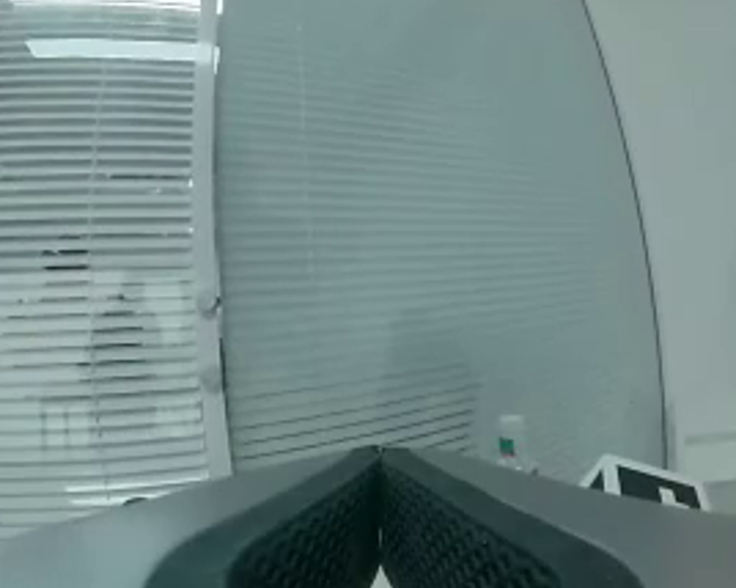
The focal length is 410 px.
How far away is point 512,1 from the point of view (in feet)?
3.053

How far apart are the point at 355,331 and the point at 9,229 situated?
0.554m

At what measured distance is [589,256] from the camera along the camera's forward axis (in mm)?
933

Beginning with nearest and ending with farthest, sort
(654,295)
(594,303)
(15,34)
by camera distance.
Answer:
(15,34)
(594,303)
(654,295)

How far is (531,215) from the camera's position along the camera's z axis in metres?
0.862

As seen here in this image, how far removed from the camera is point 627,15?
1.027 metres

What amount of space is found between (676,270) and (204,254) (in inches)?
47.00

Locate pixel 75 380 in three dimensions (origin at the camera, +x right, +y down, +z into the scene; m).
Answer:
(-0.411, 0.128, 0.515)

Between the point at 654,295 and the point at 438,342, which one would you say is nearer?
the point at 438,342

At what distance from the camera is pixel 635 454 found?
0.962 meters

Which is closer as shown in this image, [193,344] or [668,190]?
[193,344]

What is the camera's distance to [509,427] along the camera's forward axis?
0.619 m

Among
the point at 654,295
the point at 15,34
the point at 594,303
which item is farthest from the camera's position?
the point at 654,295

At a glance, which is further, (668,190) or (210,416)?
(668,190)

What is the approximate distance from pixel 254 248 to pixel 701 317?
3.774 feet

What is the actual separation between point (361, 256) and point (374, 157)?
0.611 feet

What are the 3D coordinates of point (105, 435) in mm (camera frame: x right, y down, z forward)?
(-370, 205, 523)

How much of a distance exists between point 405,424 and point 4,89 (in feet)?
2.833

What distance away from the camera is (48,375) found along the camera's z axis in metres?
0.500

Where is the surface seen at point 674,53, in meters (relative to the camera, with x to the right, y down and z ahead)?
(0.905, -0.695, 0.931)

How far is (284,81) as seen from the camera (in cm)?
66.4

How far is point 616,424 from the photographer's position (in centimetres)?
93.1

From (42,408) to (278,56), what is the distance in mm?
680
